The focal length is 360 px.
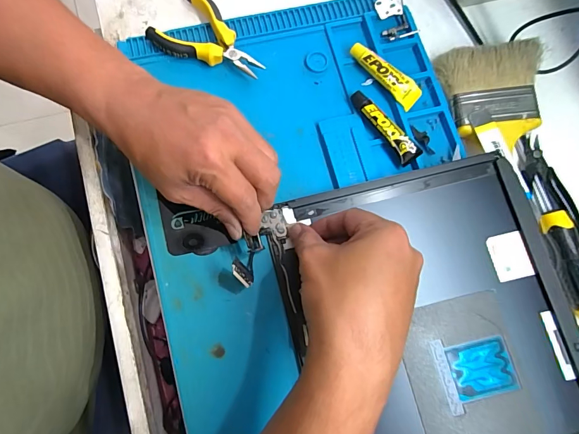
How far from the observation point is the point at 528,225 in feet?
1.175

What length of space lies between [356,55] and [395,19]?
0.068m

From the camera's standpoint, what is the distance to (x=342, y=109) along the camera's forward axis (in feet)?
1.222

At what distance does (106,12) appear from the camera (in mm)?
360

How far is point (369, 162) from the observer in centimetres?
36.6

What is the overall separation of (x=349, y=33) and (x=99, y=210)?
320 mm

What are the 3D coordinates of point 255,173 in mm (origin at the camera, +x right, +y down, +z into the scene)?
(-26, -32, 263)

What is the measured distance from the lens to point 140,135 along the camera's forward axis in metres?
0.242

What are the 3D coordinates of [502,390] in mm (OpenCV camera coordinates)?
(177, 146, 332)

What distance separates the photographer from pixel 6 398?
0.214 metres

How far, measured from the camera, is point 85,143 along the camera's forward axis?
1.131 feet

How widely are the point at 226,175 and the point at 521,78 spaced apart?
31.9cm

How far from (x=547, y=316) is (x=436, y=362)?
0.106 m

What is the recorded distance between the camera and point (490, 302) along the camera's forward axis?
346 mm

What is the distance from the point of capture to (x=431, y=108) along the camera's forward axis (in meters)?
0.386

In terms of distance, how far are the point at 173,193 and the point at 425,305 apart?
0.786 feet

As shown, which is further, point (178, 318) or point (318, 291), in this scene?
point (178, 318)

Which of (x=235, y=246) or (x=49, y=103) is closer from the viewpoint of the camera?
(x=235, y=246)

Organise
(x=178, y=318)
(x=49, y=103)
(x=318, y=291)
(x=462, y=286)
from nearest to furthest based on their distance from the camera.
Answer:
(x=318, y=291) → (x=178, y=318) → (x=462, y=286) → (x=49, y=103)

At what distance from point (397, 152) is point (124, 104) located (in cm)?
25.2

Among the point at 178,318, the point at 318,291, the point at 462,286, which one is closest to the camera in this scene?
the point at 318,291

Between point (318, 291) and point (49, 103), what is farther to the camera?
point (49, 103)

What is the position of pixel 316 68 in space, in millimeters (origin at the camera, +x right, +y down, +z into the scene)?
(26, -154, 376)
